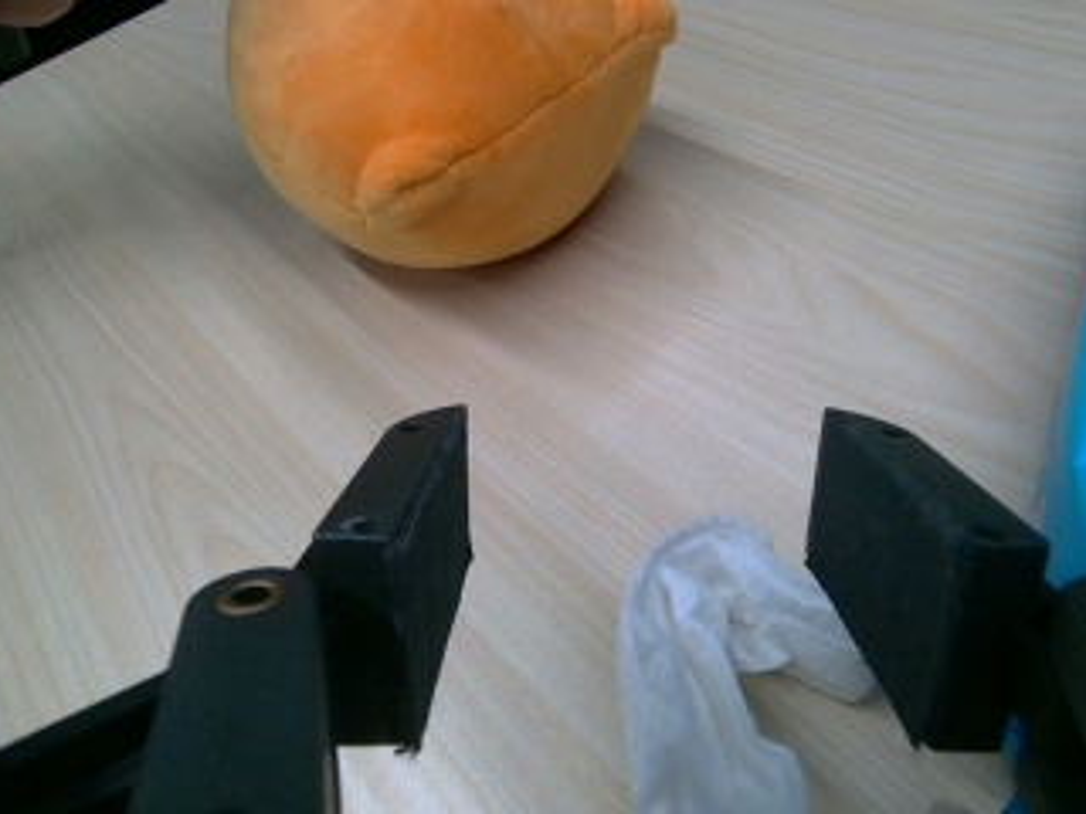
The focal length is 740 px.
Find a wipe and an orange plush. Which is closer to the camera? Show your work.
Wipe: at (727, 612), depth ≈ 14.7 cm
Orange plush: at (436, 113), depth ≈ 19.0 cm
Depths: 14.7 < 19.0
Closer to the camera: wipe
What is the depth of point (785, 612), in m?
0.14
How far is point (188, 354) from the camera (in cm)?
26.4
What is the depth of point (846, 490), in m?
0.09
